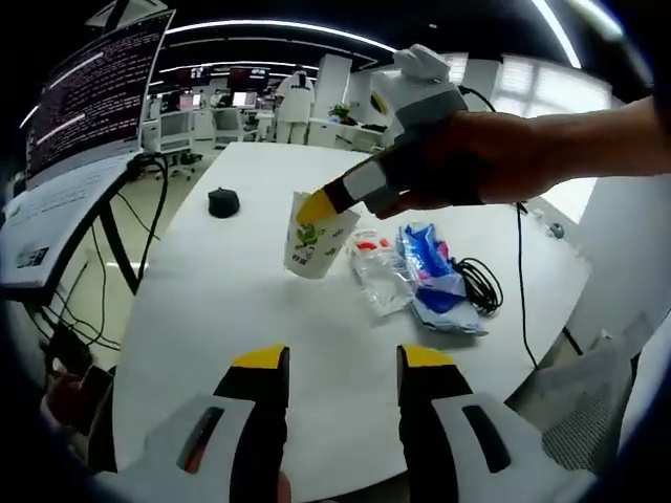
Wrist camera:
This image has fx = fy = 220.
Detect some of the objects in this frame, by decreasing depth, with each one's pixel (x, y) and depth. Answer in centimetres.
1. green potted plant: [341, 111], 336.2 cm
2. computer monitor: [242, 100], 256.7 cm
3. computer monitor: [240, 80], 223.4 cm
4. white office chair: [229, 125], 210.7 cm
5. white office chair: [175, 135], 181.6 cm
6. black computer mouse: [222, 202], 35.7 cm
7. coiled black cable: [483, 290], 34.1 cm
8. clear plastic bag: [381, 270], 29.0 cm
9. blue plastic package: [440, 302], 28.6 cm

